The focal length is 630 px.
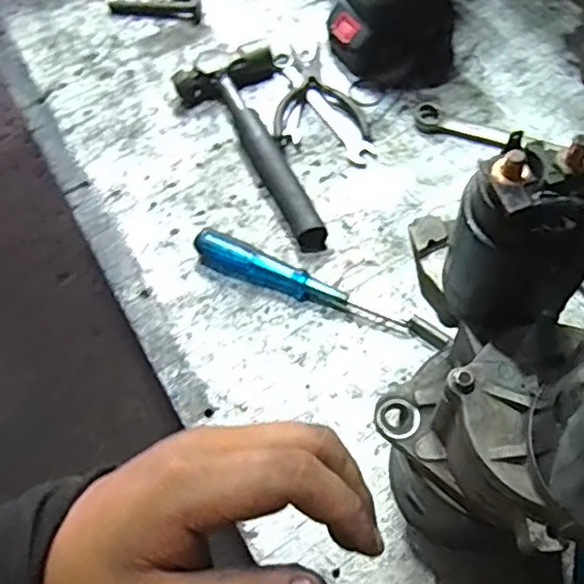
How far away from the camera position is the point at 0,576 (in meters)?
0.230

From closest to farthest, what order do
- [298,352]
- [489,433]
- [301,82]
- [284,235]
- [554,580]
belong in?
[489,433] < [554,580] < [298,352] < [284,235] < [301,82]

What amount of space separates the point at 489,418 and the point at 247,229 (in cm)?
35.2

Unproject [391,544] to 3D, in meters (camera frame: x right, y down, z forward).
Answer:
(0.072, 0.181, 0.448)

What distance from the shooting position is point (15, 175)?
1614mm

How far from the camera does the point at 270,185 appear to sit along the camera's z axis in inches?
23.47

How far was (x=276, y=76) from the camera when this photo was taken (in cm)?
66.5

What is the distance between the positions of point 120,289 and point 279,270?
0.474 ft

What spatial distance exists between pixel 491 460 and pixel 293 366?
0.853ft

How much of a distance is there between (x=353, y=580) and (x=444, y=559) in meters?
0.066

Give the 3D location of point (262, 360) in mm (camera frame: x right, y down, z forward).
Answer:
(-24, 57, 523)

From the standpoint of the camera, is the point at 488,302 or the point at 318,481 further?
the point at 488,302

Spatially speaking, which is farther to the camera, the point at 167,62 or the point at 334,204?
the point at 167,62

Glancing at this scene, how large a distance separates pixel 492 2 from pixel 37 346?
135.1 centimetres

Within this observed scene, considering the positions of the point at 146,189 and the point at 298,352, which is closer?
the point at 298,352

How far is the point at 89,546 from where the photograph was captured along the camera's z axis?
21.5 cm

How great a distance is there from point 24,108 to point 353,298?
413 mm

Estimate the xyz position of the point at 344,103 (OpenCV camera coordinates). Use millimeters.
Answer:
(54, -192, 643)

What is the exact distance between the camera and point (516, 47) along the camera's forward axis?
66.4cm

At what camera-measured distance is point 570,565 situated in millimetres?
427

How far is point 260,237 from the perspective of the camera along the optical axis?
0.581 m

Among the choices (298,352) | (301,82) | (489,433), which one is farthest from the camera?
(301,82)

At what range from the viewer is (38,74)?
0.702m
